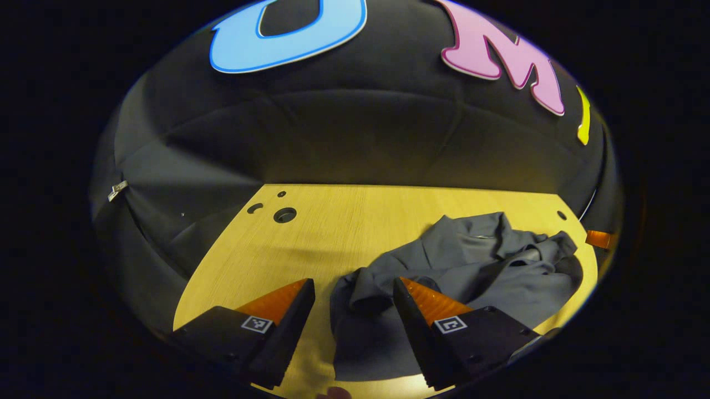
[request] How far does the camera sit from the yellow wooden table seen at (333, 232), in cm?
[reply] 32.3 cm
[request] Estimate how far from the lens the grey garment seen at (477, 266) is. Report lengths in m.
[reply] 0.230 m
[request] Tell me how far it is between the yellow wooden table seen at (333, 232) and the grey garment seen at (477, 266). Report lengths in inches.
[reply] 10.6 in
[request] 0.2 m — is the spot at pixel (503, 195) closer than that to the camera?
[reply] no
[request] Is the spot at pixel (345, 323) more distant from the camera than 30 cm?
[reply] no
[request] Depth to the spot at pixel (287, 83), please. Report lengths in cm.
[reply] 20.3 cm
